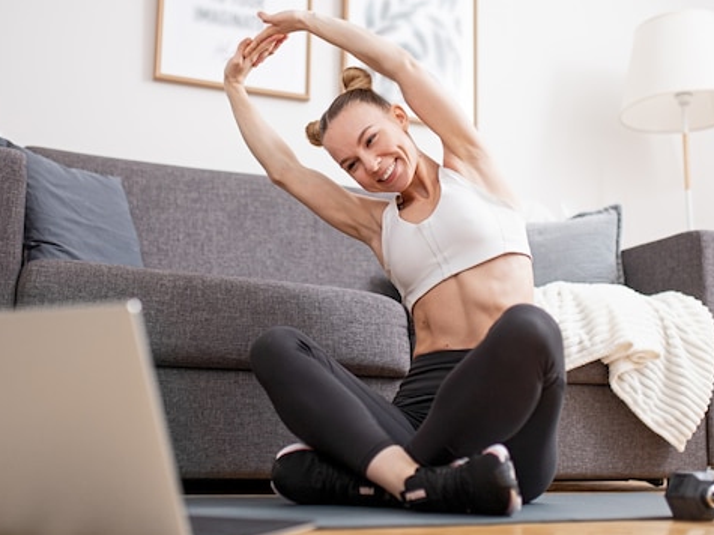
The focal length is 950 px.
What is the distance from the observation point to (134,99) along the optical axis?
301 cm

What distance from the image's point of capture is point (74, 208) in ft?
7.51

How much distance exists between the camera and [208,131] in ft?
10.2

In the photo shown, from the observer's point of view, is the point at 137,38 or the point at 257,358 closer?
the point at 257,358

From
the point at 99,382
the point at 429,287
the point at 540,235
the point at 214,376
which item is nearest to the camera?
the point at 99,382

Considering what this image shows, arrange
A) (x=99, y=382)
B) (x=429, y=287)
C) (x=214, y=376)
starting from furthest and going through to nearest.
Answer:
(x=214, y=376) > (x=429, y=287) > (x=99, y=382)

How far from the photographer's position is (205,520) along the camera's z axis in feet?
3.66

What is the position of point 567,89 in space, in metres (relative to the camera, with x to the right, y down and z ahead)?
(0.81, -0.68, 3.66)

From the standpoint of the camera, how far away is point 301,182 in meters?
1.89

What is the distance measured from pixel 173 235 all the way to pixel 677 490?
1.70 meters

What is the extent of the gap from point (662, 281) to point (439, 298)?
3.94 ft

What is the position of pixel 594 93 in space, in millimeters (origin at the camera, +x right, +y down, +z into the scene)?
(918, -671, 3696)

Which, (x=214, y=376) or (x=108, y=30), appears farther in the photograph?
(x=108, y=30)

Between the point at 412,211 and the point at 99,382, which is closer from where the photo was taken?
the point at 99,382

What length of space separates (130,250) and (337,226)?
74cm

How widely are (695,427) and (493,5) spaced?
1.92 meters

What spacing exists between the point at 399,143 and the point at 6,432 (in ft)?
3.32

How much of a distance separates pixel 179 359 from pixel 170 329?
65 mm

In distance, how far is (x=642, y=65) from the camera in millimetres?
3435

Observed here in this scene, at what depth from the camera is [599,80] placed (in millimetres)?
3716

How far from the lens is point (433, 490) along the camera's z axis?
4.17 feet

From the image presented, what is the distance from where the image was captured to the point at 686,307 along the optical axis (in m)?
2.42

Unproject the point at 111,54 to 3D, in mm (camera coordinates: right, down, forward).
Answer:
(-777, -675, 2994)
